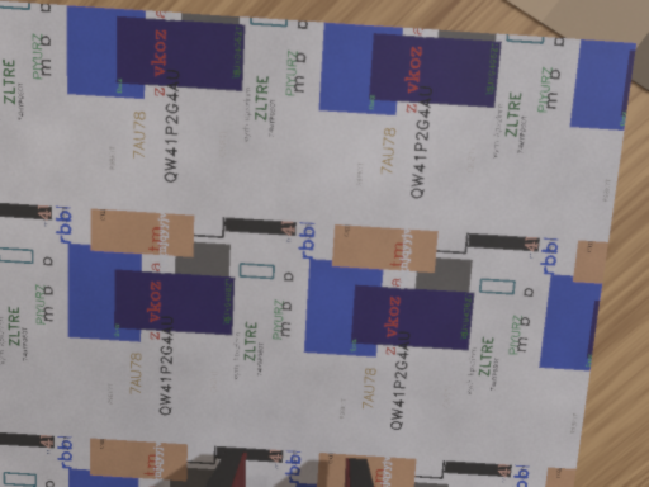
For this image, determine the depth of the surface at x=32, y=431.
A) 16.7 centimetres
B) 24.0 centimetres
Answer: A
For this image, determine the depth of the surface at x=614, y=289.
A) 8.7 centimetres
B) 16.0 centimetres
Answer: B
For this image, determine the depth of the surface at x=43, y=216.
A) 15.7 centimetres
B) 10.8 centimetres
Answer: A
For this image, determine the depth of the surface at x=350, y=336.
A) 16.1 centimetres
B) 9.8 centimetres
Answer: A
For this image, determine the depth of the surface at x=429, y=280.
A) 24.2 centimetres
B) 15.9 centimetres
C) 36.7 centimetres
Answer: B
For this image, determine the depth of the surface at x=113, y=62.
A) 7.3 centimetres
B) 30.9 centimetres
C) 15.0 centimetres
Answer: C
